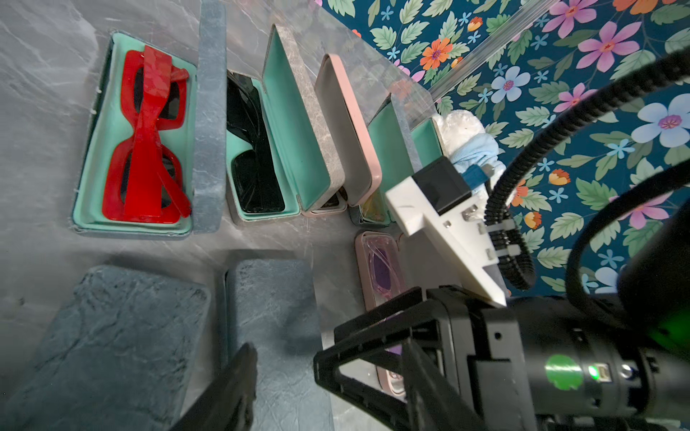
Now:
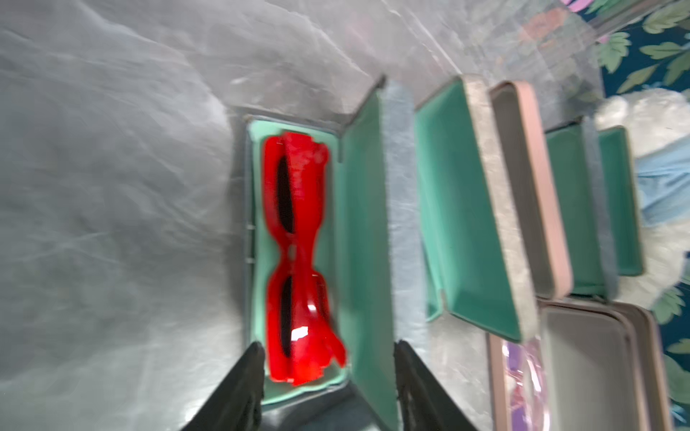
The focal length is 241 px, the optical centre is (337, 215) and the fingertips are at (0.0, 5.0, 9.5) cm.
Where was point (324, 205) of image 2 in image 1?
[183, 111]
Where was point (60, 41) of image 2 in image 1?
out of view
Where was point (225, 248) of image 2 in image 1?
[74, 115]
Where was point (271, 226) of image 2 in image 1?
[125, 110]
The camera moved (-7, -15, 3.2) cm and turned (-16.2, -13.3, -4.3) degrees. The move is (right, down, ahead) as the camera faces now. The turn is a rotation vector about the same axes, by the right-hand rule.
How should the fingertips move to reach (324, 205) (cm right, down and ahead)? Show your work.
In image 1: (183, 111)
Lens distortion: small
With the camera's turn undone = (183, 111) rotated by (16.2, 13.3, 4.3) degrees = (244, 25)
Shift in y = 25 - 205 = -180 px
Pixels from centre = 25 - 215 = -190 px
Depth = (focal length * move down - pixels from centre * move ahead) / shift = (241 * (-15) - (-190) * 3.2) / (-180) = (-3615 - (-608)) / (-180) = -3007 / (-180) = 16.7 cm
Right of the camera = (x - centre x) * depth / focal length = (324 - 337) * 16.7 / 241 = -0.9 cm
Down from the camera = (y - centre y) * depth / focal length = (205 - 215) * 16.7 / 241 = -0.7 cm
From the fingertips = (right, down, depth) - fingertips = (-0.9, -0.7, 16.7) - (0.0, 5.0, 9.5) = (-0.9, -5.7, 7.2) cm
If I closed now, would that point be between the fingertips? no
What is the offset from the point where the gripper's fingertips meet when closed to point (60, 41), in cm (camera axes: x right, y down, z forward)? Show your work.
In image 1: out of view, so can't triangulate
Depth: about 12.6 cm
Right of the camera: about -14.6 cm
Down from the camera: about -8.6 cm
From the fingertips = (right, down, depth) - fingertips = (-14.6, -8.6, 12.6) - (0.0, 5.0, 9.5) = (-14.6, -13.6, 3.1) cm
If I closed now, would that point be between the fingertips? no
